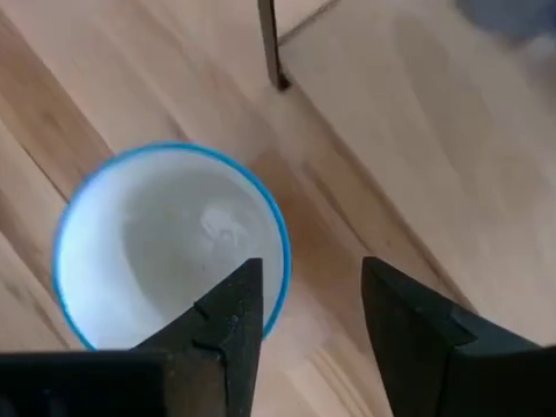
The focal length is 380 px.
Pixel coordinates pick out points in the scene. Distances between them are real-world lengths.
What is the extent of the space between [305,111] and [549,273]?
0.536ft

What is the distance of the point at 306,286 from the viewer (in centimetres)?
23.8

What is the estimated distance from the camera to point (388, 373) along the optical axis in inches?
3.39

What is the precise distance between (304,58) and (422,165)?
83 millimetres

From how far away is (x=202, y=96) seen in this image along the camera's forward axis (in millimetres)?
241

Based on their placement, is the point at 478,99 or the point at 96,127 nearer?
the point at 478,99

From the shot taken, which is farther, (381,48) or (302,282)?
(302,282)

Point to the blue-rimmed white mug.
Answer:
(172, 246)

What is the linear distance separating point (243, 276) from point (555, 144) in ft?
0.62

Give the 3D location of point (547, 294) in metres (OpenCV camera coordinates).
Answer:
(0.139, 0.045, 0.192)

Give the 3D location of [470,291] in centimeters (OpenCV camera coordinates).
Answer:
(10.0, 4.3, 19.3)

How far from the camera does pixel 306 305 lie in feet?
0.78

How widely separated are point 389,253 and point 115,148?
0.19 m

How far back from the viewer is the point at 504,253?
0.19 m

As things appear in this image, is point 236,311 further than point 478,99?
No

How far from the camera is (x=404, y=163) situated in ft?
0.64

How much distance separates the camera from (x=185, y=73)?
0.24m

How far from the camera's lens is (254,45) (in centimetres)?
24.2
